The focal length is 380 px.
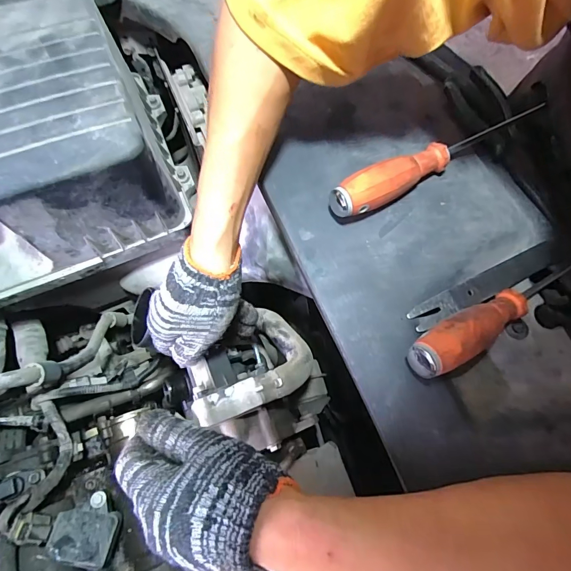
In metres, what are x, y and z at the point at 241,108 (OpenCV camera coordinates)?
(-0.032, -0.129, 0.276)

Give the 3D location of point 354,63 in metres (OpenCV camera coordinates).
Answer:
(0.047, -0.151, 0.257)

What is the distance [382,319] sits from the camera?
296 mm

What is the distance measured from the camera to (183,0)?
1.411ft

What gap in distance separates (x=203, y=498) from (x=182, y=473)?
0.020 m

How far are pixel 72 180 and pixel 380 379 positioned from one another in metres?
0.292

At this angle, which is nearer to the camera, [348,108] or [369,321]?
[369,321]

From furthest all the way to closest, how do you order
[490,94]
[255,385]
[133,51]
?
[133,51], [490,94], [255,385]

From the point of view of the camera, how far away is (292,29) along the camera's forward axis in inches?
9.77

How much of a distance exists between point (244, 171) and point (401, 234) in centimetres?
14.4

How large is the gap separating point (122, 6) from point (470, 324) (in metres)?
0.494

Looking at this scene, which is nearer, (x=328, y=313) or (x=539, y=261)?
(x=328, y=313)

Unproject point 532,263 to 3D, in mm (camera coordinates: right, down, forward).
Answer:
(225, -20, 344)

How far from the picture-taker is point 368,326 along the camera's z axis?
294 millimetres

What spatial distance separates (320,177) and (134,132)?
16.5cm

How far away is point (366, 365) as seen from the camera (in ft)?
0.934

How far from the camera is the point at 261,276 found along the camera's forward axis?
44.3 cm

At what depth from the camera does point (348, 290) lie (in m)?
0.306

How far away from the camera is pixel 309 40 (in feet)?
0.829

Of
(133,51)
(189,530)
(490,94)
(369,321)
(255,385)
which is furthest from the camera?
(133,51)

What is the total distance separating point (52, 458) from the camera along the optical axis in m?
0.372

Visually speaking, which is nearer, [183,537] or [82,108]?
[183,537]
